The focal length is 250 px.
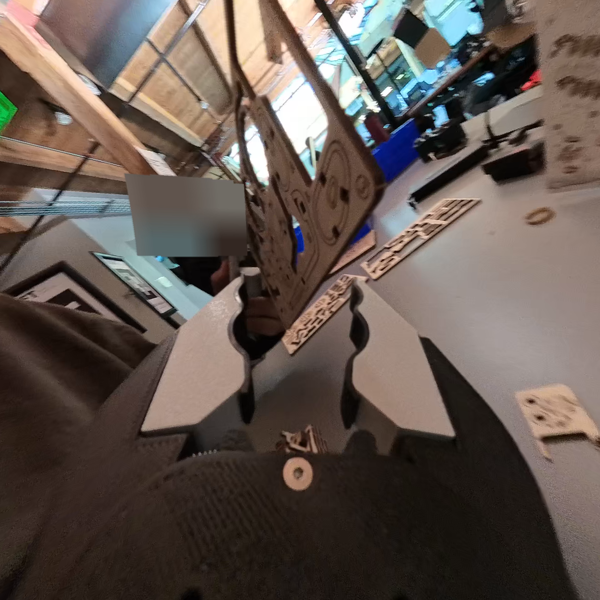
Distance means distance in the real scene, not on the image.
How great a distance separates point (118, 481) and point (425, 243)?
1.225 ft

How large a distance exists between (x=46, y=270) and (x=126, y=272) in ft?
0.748

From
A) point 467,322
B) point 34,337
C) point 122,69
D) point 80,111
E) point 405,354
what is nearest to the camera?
point 405,354

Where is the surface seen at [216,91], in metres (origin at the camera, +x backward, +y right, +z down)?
(-4.649, -1.538, -3.852)

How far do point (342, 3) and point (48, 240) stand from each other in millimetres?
6052

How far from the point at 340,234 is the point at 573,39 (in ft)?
0.866

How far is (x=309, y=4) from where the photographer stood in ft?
14.669

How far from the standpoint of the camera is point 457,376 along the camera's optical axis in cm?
7.5

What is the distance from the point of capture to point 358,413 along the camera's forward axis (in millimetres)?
73

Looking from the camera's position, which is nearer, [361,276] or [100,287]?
[361,276]

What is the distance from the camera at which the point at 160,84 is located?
3592 mm

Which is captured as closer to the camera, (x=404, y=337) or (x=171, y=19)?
(x=404, y=337)

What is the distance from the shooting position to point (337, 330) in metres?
0.334

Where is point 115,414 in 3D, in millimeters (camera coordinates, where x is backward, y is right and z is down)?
(-64, -47, 29)

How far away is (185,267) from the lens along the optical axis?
118.9cm

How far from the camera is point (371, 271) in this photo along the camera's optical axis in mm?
389

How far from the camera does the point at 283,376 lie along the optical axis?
1.125 ft
